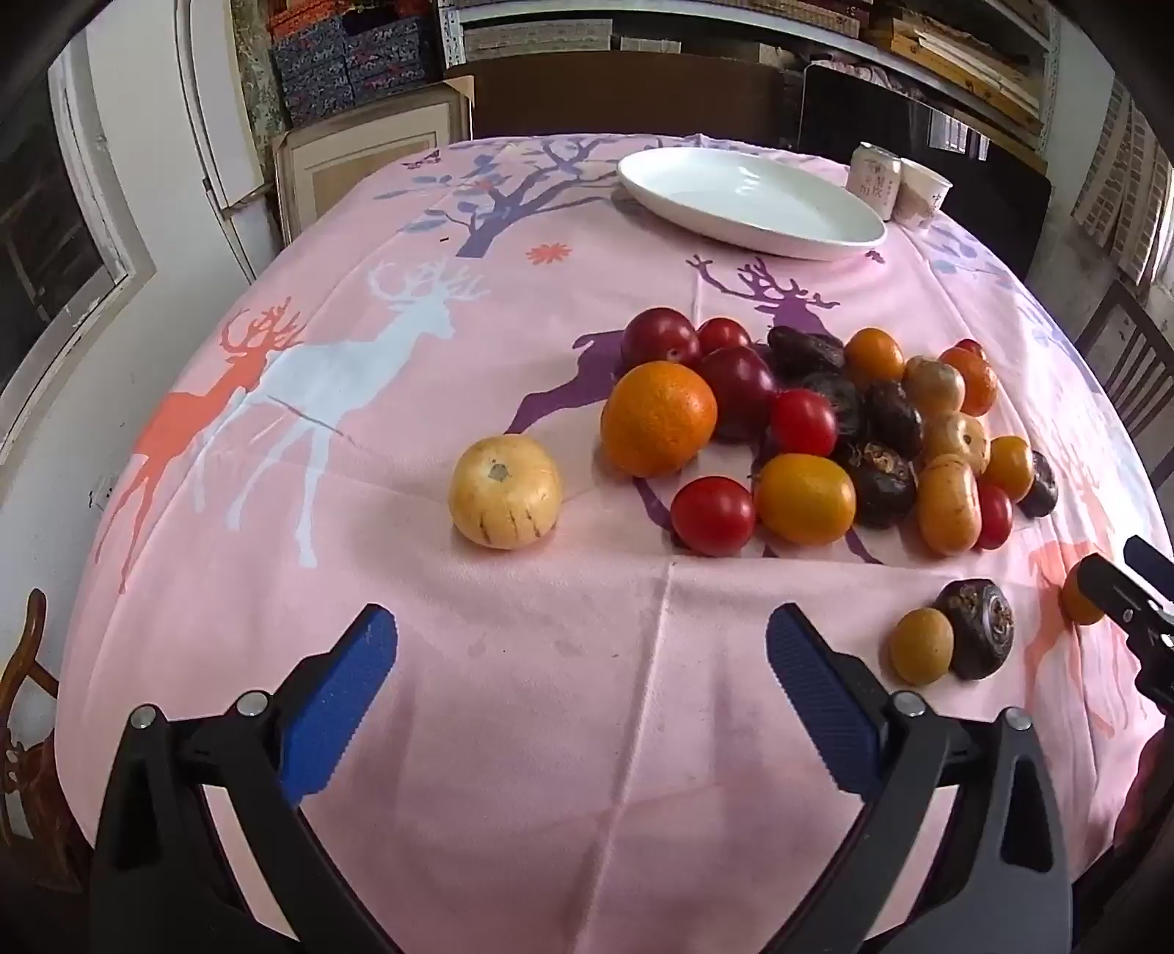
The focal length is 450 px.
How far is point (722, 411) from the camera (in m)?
0.183
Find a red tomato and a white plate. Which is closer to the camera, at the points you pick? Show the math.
Red tomato: pixel (711, 511), depth: about 15.2 cm
White plate: pixel (743, 200), depth: about 36.1 cm
Depths: 15.2 < 36.1
Answer: red tomato
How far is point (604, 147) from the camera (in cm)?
47.1
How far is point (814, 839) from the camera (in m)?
0.099
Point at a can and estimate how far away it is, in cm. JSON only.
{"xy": [874, 177], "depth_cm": 34.1}
